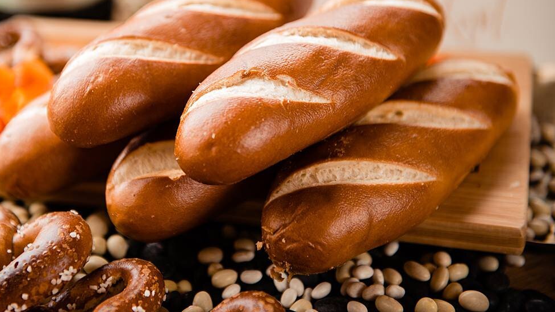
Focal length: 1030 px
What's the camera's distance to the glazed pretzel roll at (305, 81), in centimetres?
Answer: 35.4 cm.
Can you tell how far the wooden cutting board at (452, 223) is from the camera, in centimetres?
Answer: Around 37.9 cm.
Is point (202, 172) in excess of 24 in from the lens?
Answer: No
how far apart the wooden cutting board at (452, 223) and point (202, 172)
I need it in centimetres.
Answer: approx 10.3 cm
